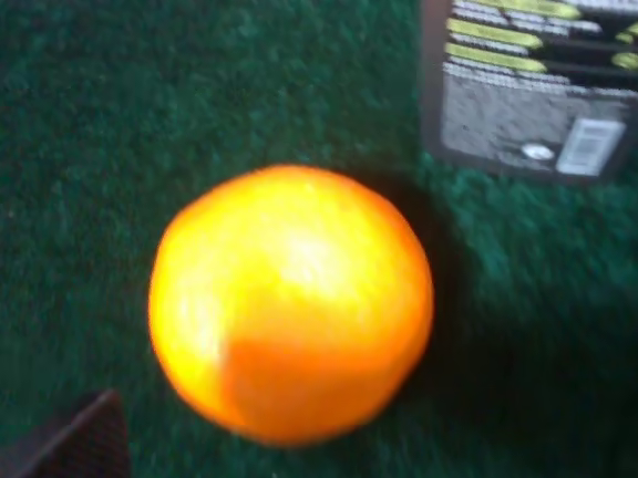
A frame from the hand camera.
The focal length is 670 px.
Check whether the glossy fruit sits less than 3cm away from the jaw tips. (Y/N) N
